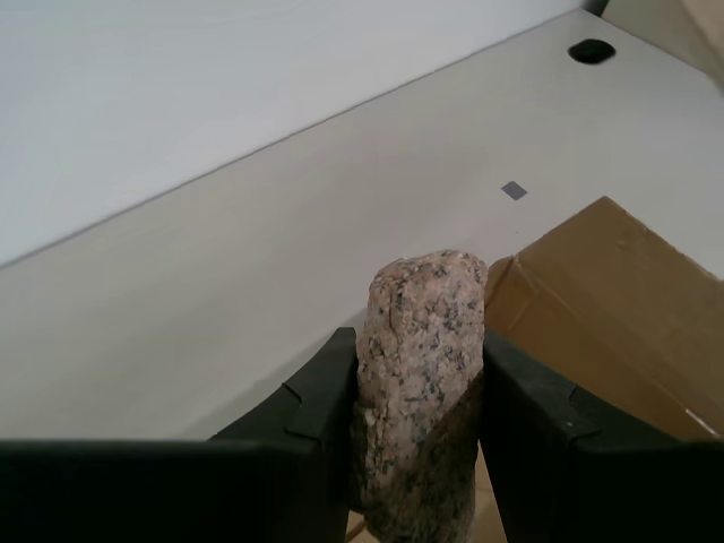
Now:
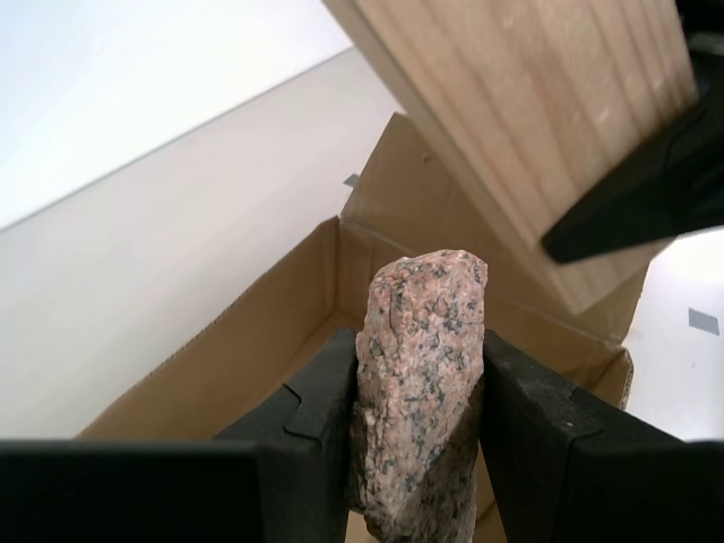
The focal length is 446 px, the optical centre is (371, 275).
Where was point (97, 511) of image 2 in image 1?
on the gripper
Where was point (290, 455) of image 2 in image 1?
on the gripper
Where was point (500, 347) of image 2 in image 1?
on the gripper
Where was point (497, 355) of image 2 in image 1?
on the gripper
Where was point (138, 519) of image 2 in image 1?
on the gripper
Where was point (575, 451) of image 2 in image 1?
on the gripper
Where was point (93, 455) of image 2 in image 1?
on the gripper
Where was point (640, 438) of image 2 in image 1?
on the gripper
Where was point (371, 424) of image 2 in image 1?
moved
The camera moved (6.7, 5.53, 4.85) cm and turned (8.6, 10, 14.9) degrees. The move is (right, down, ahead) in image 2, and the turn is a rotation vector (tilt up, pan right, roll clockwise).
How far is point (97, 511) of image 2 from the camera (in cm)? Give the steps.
In image 1: it moves with the camera, so can't triangulate
Estimated depth ≈ 3.6 cm
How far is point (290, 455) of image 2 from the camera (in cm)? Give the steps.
In image 1: it moves with the camera, so can't triangulate
Estimated depth ≈ 4.6 cm
